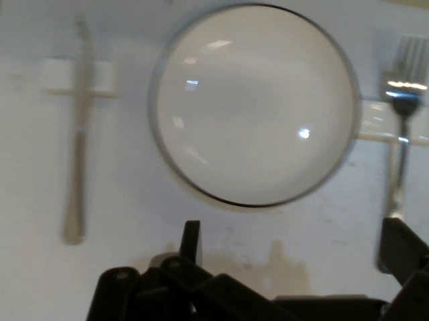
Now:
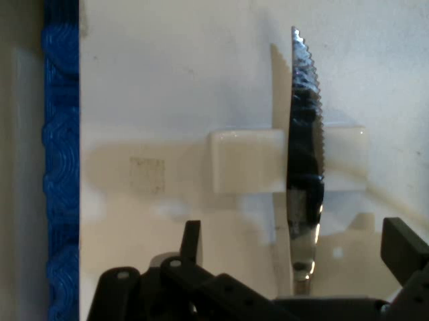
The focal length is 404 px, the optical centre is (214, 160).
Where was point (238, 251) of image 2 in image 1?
[56, 126]
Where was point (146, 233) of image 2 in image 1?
[10, 113]
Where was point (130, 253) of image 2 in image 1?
[0, 123]
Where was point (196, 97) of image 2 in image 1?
[48, 46]
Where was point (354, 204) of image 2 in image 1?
[117, 106]
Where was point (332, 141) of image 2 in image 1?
[102, 68]
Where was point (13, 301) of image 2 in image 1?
out of view
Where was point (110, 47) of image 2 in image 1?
[13, 19]
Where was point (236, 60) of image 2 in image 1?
[70, 31]
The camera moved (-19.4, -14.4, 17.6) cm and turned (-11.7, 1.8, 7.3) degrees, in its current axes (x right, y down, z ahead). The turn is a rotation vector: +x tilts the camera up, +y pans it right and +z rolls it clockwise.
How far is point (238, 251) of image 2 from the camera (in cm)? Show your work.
In image 1: (56, 126)
Lens distortion: small
Corrected for the turn = (56, 126) rotated by (11.7, -1.8, -7.3) degrees = (27, 62)
Parallax in x = 27 - 238 = -211 px
Pixels from centre = 27 - 214 = -187 px
Depth = (focal length · move right - pixels from centre · move ahead) / parallax = (404 · (-19.4) - (-187) · 17.6) / (-211) = (-7837.6 - (-3291.2)) / (-211) = -4546.4 / (-211) = 21.5 cm
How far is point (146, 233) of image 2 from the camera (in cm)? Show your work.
In image 1: (10, 113)
Lens distortion: small
Corrected for the turn = (10, 113) rotated by (11.7, -1.8, -7.3) degrees = (-25, 54)
Parallax in y = 54 - 233 = -179 px
Pixels from centre = 54 - 160 = -106 px
Depth = (focal length · move down - pixels from centre · move ahead) / parallax = (404 · (-14.4) - (-106) · 17.6) / (-179) = (-5817.6 - (-1865.6)) / (-179) = -3952 / (-179) = 22.1 cm
